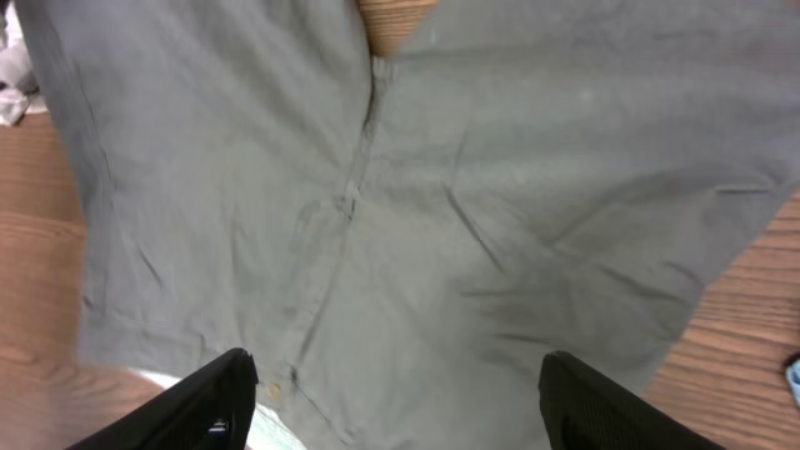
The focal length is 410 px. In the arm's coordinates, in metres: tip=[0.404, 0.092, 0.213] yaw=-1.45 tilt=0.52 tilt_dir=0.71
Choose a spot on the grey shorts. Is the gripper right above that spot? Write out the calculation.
Grey shorts: at (429, 214)
Going straight down, the gripper lands at: (485, 270)
Offset right in the picture ≈ -0.044 m
Offset up in the picture ≈ 0.042 m
Picture right, in the arm's axes = (cos(yaw), sin(yaw)) = (cos(-1.45), sin(-1.45)) = (0.121, -0.993)
Picture up, in the arm's axes = (-sin(yaw), cos(yaw)) = (0.993, 0.121)
Move = offset right × picture right + offset up × picture up = -0.044 × (0.121, -0.993) + 0.042 × (0.993, 0.121) = (0.036, 0.049) m
Goal = tip + move = (0.404, 0.092) + (0.036, 0.049) = (0.440, 0.141) m
Distance to move = √(0.036² + 0.049²) = 0.061 m
Lined up (within 0.02 m)? 0.061 ≥ 0.02, so no
